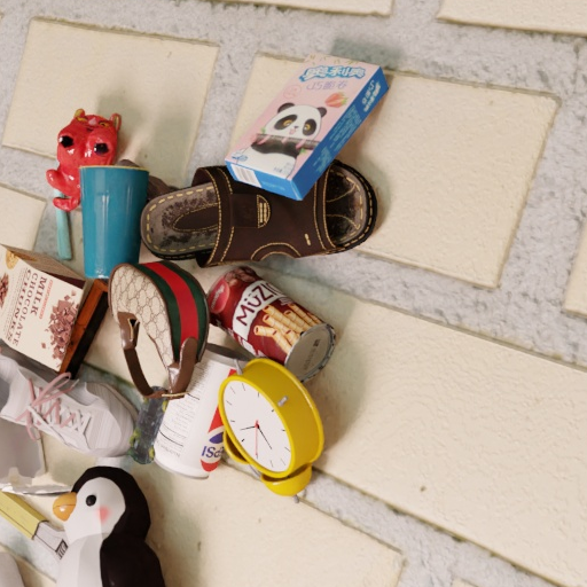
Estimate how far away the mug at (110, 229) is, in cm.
116.2
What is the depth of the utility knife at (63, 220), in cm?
131.8
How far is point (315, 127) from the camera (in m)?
1.004
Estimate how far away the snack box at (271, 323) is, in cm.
104.8
